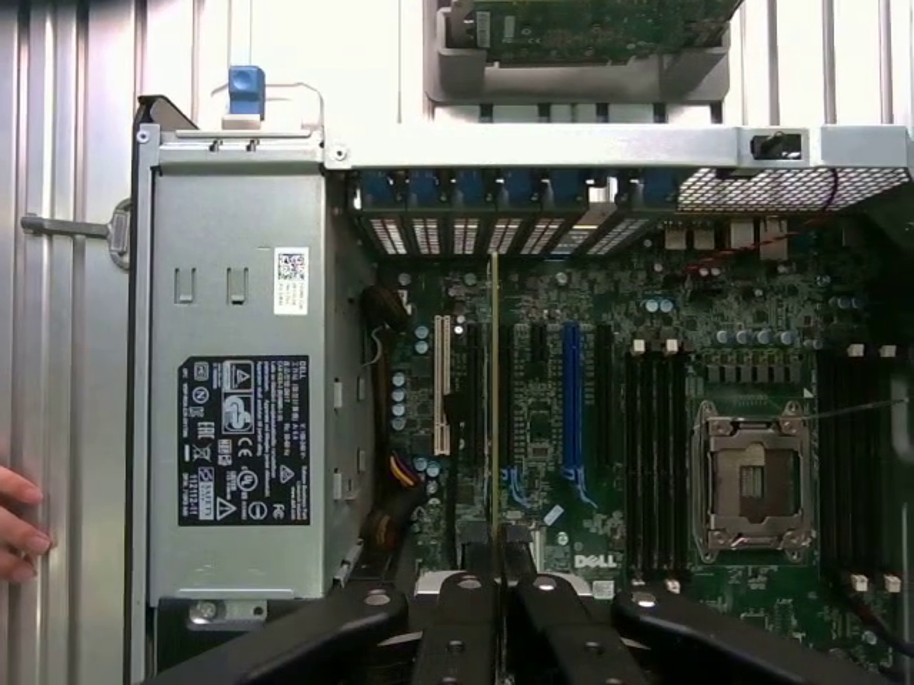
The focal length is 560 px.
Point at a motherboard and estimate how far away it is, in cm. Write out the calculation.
Position in the image: (659, 396)
Endpoints: (393, 449), (884, 445)
Size in pixels = sqrt((884 - 393)^2 + (449 - 445)^2) = 491 px
Real size: about 31.4 cm
Distance = focal length * real size / size in pixels = 560 * 31.4 / 491 = 35.8 cm
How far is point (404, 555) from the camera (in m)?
0.29
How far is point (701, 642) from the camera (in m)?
0.09
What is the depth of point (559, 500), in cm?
35.5
